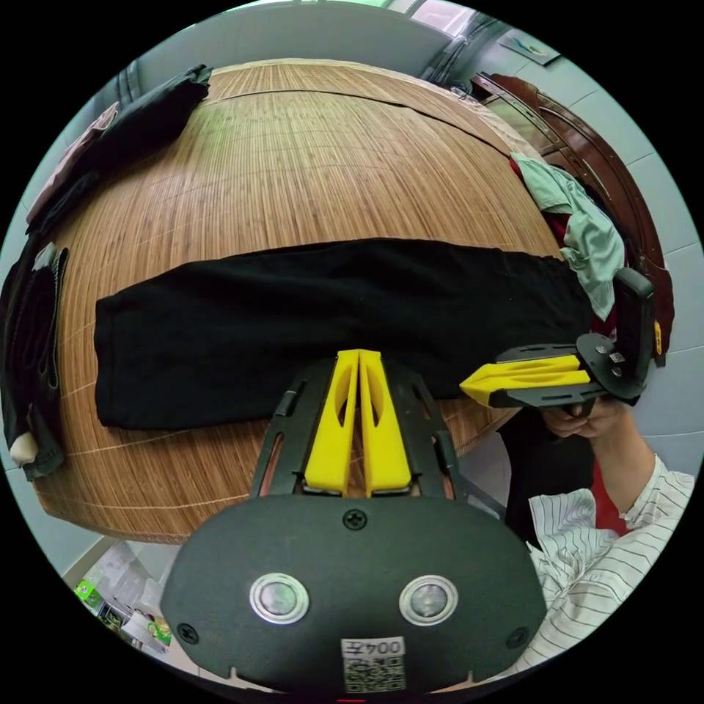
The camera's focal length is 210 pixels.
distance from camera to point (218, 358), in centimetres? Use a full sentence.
The range from the camera to point (218, 358) is 15.7 cm.
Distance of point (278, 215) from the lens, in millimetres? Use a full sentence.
Point (278, 215) lies at roughly 192 mm from the camera.
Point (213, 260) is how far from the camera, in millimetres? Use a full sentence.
Seen from the camera, point (213, 260) lies at a depth of 164 mm.
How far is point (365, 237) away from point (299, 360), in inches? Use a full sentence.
The real-world distance between point (365, 237) and point (299, 360) is approximately 6.2 in.
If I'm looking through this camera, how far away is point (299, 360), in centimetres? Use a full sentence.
In this image, the depth of point (299, 360) is roughly 17.5 cm.
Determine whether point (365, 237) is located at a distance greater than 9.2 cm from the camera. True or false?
True
